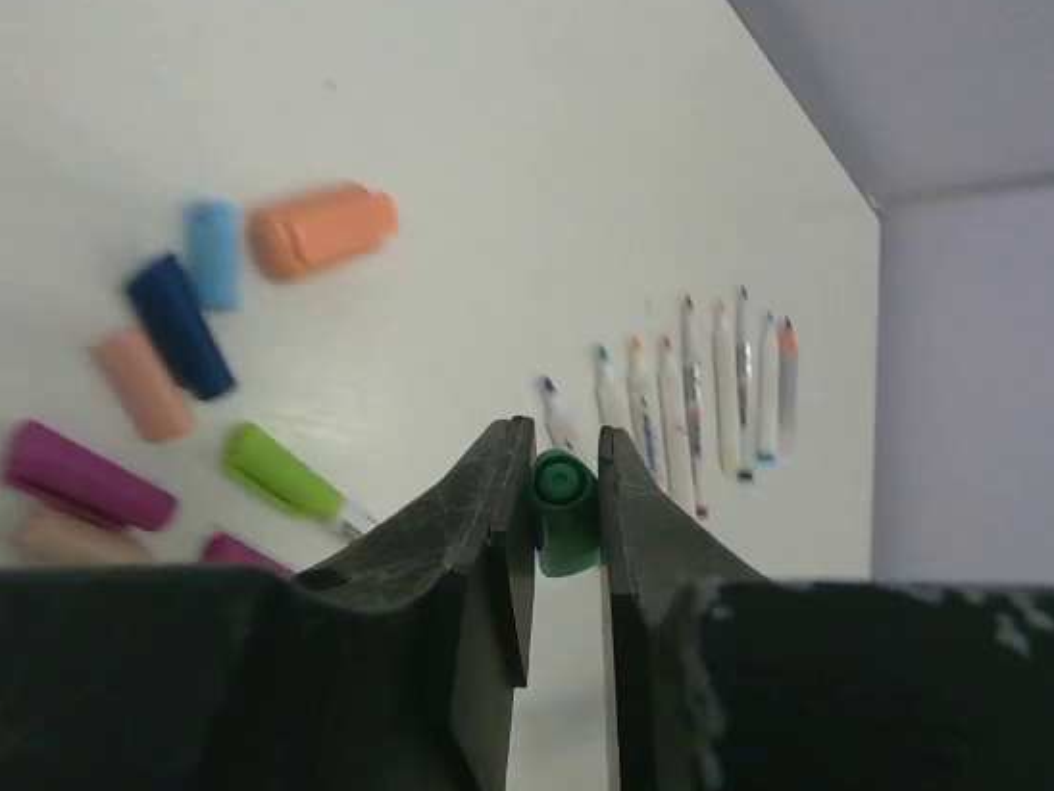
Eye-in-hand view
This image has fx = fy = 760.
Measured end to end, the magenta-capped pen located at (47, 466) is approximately 0.041 m.
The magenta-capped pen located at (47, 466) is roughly 0.016 m across.
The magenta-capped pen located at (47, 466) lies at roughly 0.173 m from the camera.
